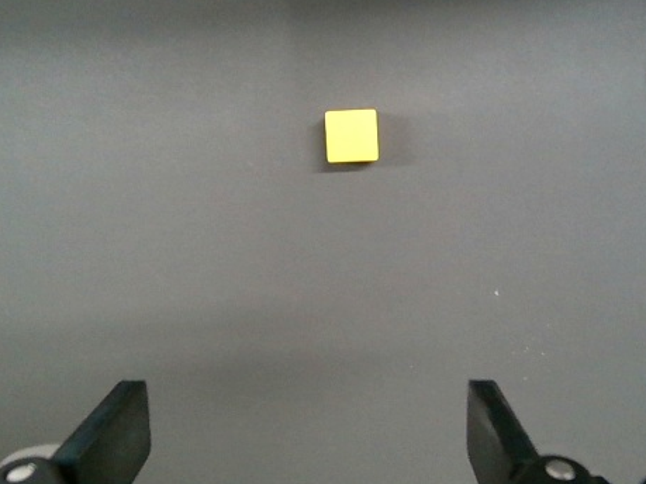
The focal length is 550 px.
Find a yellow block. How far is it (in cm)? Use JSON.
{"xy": [352, 128], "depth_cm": 53.0}
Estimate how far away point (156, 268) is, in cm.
61.3
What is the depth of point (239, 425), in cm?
62.9
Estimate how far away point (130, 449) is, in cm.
13.9
